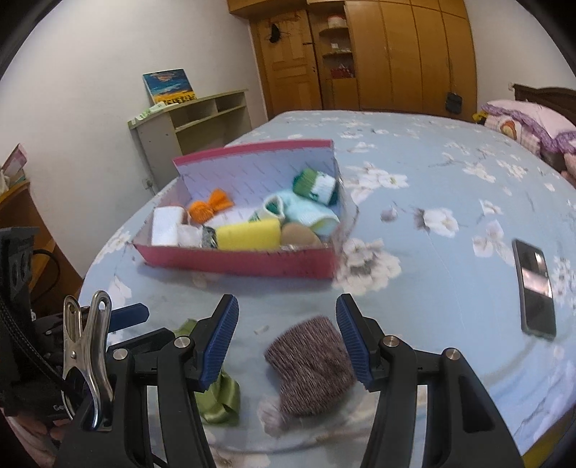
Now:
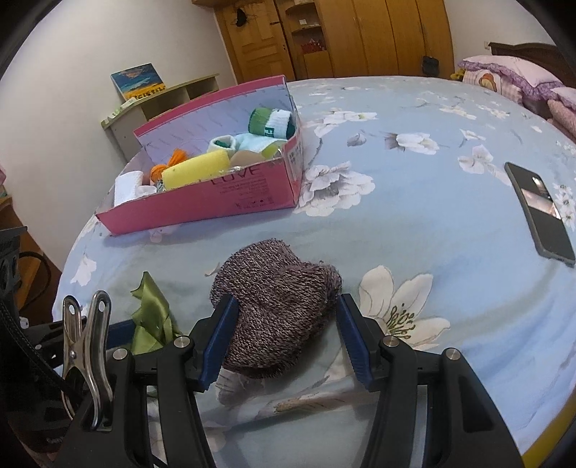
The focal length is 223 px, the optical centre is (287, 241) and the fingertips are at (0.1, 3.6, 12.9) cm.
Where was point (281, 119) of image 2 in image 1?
[326, 187]
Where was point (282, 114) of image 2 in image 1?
[327, 181]
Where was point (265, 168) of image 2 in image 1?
[317, 252]
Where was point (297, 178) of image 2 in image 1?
[337, 253]
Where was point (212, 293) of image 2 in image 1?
[268, 352]
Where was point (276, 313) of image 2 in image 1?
[326, 377]
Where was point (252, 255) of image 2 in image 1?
[308, 330]
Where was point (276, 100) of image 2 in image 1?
[321, 161]
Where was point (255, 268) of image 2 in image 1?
[310, 341]
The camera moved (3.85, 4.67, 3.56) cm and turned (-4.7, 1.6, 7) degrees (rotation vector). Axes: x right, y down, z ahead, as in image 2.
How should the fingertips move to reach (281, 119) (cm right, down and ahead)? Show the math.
Match in image 1: (326, 187)
Lens distortion: too large to triangulate
Depth ≈ 23.2 cm
Right of the camera ≈ -0.7 cm
Down from the camera ≈ -14.4 cm
From the fingertips = (right, down, depth) - fingertips = (-0.7, -14.4, 23.2) - (0.1, 3.6, 12.9) = (-0.8, -18.0, 10.3) cm
Between the fingers? no
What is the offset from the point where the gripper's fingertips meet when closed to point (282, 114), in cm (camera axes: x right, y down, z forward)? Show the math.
Match in image 1: (327, 181)
Lens distortion: too large to triangulate
Depth ≈ 23.3 cm
Right of the camera ≈ -0.7 cm
Down from the camera ≈ -15.2 cm
From the fingertips = (right, down, depth) - fingertips = (-0.7, -15.2, 23.3) - (0.1, 3.6, 12.9) = (-0.8, -18.8, 10.4) cm
Between the fingers? no
